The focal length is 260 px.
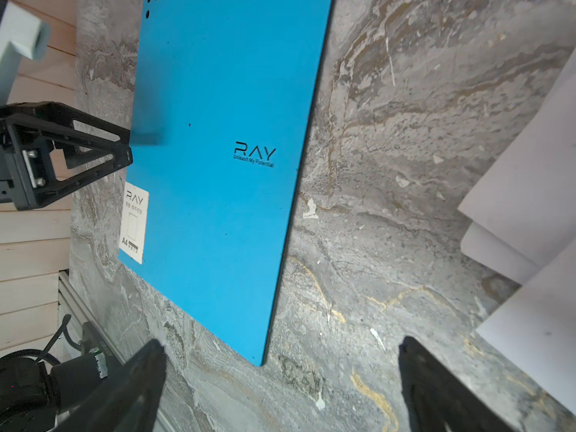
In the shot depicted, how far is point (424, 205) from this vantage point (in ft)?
0.448

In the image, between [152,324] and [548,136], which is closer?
[548,136]

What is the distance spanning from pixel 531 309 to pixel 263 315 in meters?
0.158

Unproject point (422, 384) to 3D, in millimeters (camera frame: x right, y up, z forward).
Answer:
(41, -49, 83)

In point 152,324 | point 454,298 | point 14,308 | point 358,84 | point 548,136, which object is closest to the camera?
point 548,136

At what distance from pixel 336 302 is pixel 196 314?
0.159 m

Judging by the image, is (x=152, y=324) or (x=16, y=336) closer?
(x=152, y=324)

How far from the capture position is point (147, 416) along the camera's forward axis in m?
0.083

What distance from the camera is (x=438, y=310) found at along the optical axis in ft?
0.446

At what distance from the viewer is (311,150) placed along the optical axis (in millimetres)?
174

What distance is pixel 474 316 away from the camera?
12.8 centimetres

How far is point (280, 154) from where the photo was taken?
0.189m

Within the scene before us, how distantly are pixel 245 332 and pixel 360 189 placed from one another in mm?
147

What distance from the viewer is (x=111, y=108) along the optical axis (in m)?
0.382

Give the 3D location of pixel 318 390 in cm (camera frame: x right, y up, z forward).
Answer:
(2.1, -11.1, 18.1)

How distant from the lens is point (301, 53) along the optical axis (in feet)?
0.572

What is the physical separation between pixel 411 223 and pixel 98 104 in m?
0.504

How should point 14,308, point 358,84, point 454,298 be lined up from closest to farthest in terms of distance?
point 454,298
point 358,84
point 14,308

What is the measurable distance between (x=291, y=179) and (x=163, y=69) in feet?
0.676

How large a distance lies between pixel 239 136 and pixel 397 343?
0.572ft

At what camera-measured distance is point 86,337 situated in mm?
456

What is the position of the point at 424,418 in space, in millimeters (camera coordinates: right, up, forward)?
(43, -59, 85)

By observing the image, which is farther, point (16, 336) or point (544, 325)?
point (16, 336)
